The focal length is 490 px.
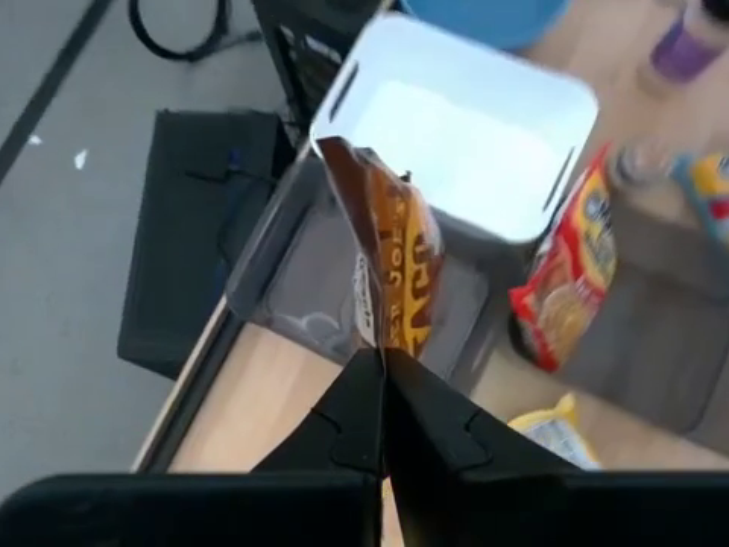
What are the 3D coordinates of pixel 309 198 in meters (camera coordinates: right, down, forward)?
(-0.050, -0.066, 0.434)

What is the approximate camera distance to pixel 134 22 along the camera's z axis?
50.27 inches

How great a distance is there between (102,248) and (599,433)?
52.49 inches

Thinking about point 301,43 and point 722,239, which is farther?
point 301,43

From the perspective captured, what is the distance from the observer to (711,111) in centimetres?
46.4

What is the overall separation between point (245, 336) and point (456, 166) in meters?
0.25

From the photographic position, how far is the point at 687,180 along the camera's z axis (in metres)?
0.44

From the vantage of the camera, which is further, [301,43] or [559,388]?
[301,43]

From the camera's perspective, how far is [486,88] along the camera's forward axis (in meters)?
0.43

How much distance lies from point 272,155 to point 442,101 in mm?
435

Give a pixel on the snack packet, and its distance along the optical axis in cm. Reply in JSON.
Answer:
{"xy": [391, 339], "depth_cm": 10.5}

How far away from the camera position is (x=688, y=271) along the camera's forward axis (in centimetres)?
43.5

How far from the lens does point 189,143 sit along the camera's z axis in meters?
0.85

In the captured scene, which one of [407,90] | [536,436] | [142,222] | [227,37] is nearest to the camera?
[536,436]

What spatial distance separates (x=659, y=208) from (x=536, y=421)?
219 mm

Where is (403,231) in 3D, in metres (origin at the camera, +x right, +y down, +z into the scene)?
(0.008, -0.009, 0.112)

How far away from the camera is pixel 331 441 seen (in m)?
0.07

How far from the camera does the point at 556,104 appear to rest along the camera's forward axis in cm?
41.1
